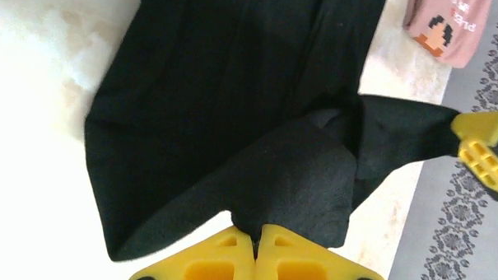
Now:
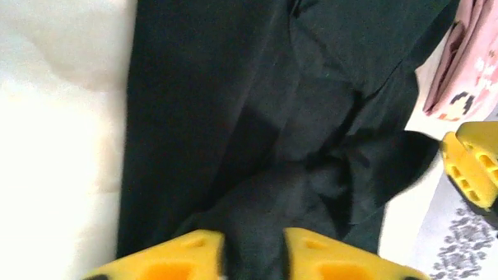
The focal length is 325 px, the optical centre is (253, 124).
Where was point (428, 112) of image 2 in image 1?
[407, 26]
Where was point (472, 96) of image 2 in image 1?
[450, 28]
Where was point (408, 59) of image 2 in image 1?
out of view
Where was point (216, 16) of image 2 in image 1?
out of view
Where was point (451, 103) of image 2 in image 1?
[429, 26]
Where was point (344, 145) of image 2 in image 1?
out of view
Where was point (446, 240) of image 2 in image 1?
[447, 194]
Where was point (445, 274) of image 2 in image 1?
[449, 228]
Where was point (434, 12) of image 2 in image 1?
out of view
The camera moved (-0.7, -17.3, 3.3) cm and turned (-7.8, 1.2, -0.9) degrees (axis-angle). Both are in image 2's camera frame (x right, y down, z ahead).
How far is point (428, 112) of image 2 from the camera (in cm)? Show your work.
Match in image 1: (407, 26)
Lens distortion: small
With the camera's turn undone = (407, 26) rotated by (7.8, -1.2, 0.9) degrees = (408, -21)
Disparity in y = -21 - 112 = -133 px
Pixels from centre = -21 - 124 = -145 px
Depth = (focal length * move down - pixels from centre * move ahead) / disparity = (325 * (-17.3) - (-145) * 3.3) / (-133) = (-5622.5 - (-478.5)) / (-133) = -5144 / (-133) = 38.7 cm
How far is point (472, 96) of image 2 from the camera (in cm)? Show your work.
Match in image 1: (450, 28)
Lens distortion: small
With the camera's turn undone = (450, 28) rotated by (7.8, -1.2, 0.9) degrees = (452, -18)
Disparity in y = -18 - 96 = -114 px
Pixels from centre = -18 - 124 = -142 px
Depth = (focal length * move down - pixels from centre * move ahead) / disparity = (325 * (-17.3) - (-142) * 3.3) / (-114) = (-5622.5 - (-468.6)) / (-114) = -5153.9 / (-114) = 45.2 cm
